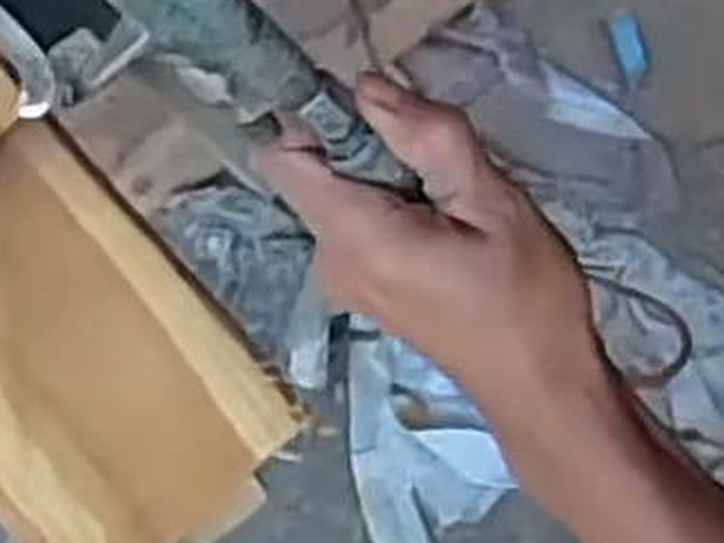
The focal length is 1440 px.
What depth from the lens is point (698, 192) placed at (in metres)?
1.508

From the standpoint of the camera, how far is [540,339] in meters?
0.455

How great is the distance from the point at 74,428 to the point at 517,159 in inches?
34.42

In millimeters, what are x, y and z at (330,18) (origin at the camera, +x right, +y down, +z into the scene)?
(-34, -277, 1569)

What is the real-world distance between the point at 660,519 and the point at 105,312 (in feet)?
1.325

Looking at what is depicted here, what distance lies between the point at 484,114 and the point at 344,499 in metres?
0.434

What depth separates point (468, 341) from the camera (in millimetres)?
460

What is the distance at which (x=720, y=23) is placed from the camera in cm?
153.4

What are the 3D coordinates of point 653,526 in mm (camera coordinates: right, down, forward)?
(93, 81, 458)

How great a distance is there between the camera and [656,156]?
152.4cm

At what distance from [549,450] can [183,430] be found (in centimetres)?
31.3

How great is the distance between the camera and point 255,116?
42.6 centimetres

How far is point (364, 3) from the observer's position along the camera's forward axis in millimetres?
1569

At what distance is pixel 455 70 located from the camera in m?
1.565

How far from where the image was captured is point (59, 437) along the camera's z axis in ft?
2.452

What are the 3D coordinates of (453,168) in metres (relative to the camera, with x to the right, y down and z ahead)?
(0.029, -0.033, 0.451)
